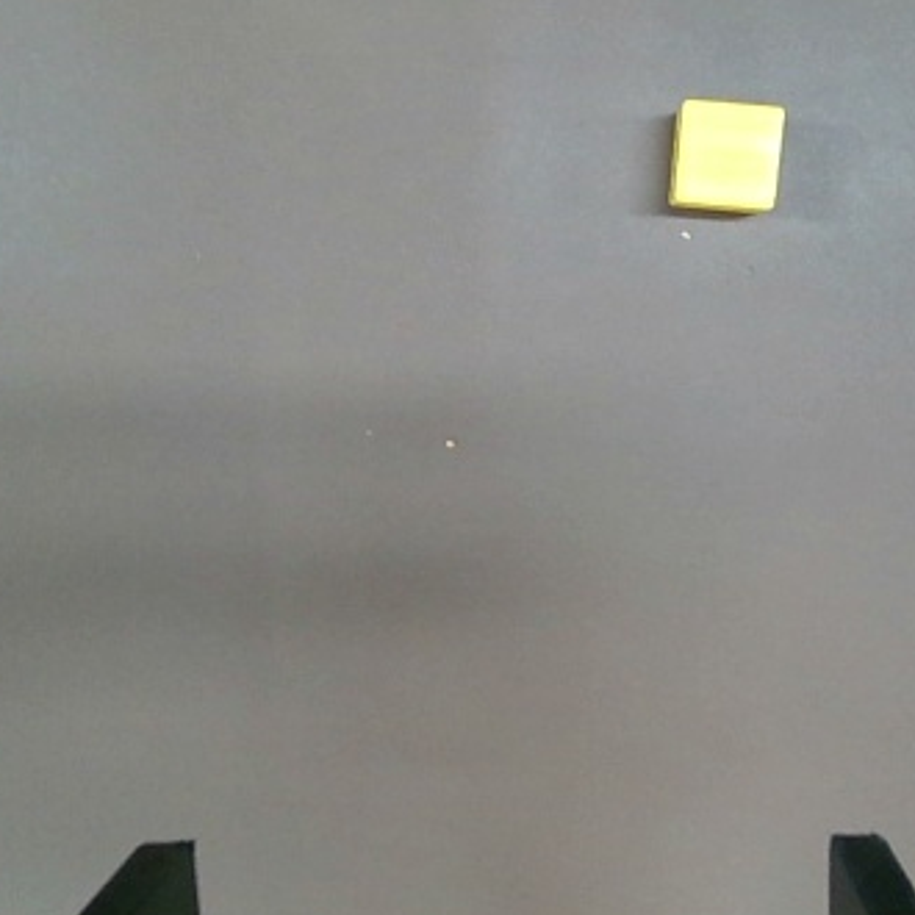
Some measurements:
In the end effector's own frame, reaching the small bright yellow cube takes a move of 84 millimeters right, 174 millimeters up and 374 millimeters forward.
